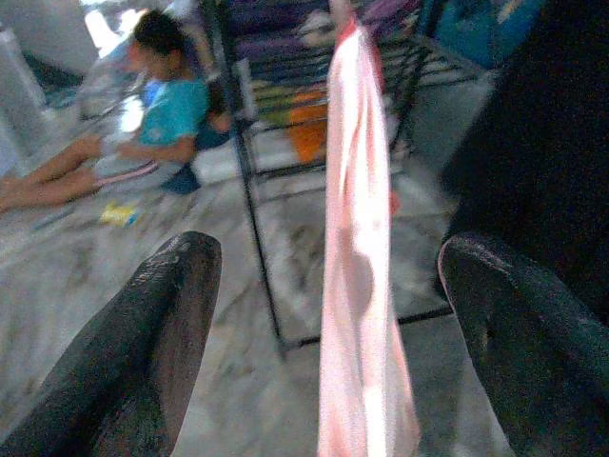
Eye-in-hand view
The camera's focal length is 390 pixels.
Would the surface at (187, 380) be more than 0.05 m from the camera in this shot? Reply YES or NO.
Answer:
YES
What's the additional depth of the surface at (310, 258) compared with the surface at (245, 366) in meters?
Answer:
0.237
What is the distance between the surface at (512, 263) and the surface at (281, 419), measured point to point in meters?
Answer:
0.852
